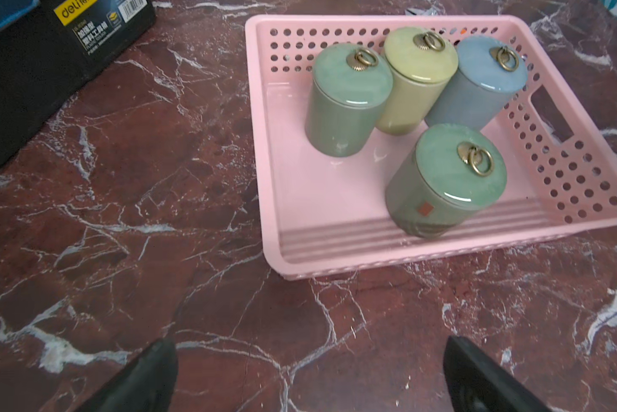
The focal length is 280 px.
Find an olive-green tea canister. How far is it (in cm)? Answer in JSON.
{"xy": [449, 180], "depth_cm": 23.0}
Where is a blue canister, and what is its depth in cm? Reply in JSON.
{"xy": [488, 78], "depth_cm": 28.9}
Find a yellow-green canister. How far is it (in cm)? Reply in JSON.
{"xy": [421, 55], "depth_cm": 28.3}
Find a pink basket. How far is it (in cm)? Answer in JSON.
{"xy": [331, 231], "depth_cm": 29.5}
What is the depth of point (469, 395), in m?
0.082
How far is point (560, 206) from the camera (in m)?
0.315
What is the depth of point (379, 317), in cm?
26.6
